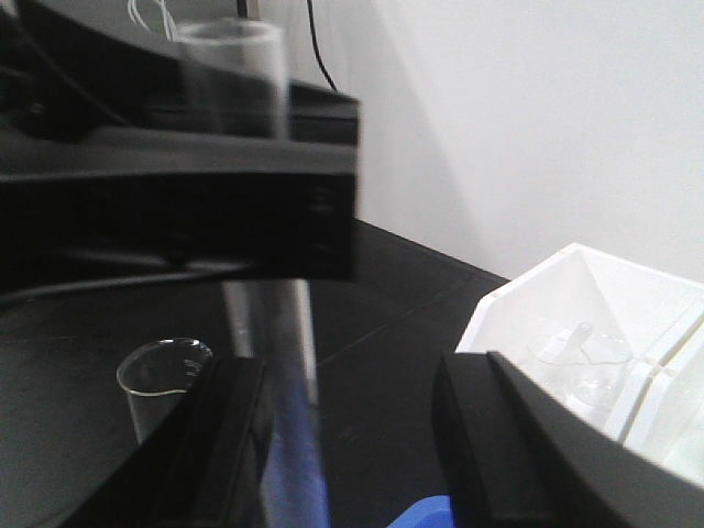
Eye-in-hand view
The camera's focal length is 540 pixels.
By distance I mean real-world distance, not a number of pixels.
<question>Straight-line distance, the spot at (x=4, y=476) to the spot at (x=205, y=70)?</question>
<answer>approximately 556 mm</answer>
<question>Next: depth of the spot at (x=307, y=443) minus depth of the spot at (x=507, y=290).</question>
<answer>approximately -422 mm</answer>
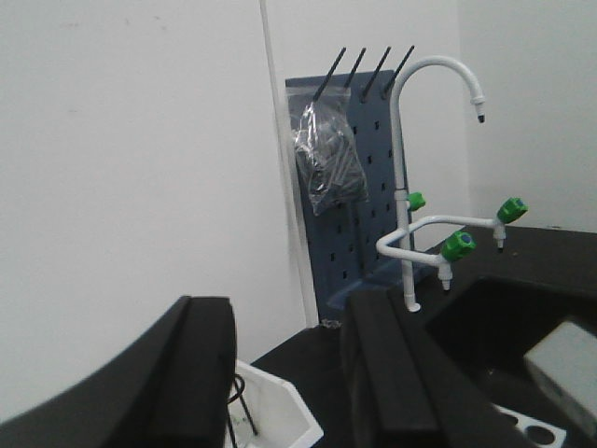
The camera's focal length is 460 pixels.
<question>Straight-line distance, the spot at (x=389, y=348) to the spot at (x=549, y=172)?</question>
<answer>approximately 1542 mm</answer>
